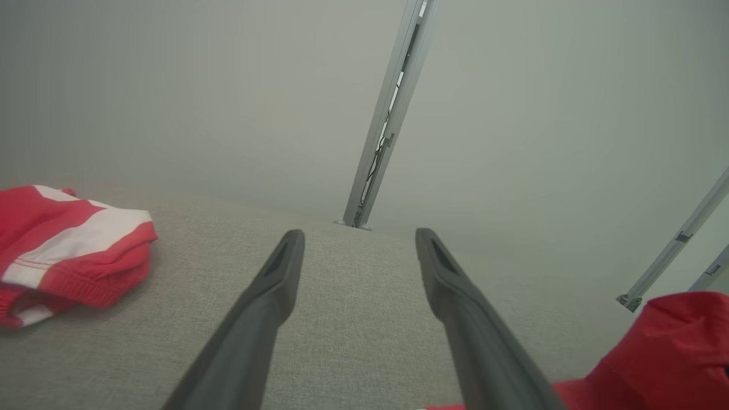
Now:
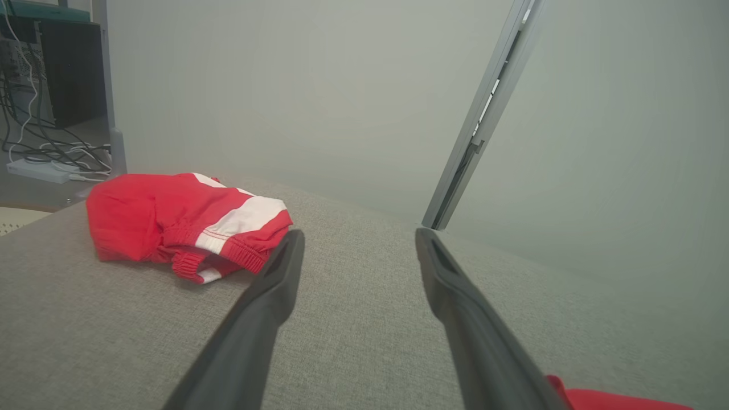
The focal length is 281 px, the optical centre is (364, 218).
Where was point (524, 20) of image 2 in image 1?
[421, 14]
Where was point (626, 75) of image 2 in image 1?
[514, 69]
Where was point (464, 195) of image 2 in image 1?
[381, 188]
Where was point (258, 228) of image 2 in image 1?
[104, 248]
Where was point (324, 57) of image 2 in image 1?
[217, 46]
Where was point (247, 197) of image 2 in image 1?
[96, 210]
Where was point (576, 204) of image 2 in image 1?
[482, 190]
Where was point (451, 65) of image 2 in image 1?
[355, 57]
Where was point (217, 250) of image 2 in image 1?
[35, 284]
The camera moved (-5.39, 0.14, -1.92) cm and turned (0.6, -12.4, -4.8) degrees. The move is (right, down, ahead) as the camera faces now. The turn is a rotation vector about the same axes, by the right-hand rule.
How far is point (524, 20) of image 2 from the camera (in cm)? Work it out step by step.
Match in image 1: (421, 14)
Lens distortion: too large to triangulate
Estimated depth: about 57.7 cm
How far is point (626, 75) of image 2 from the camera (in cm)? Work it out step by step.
Match in image 1: (514, 69)
Lens distortion: too large to triangulate
Estimated depth: about 57.8 cm
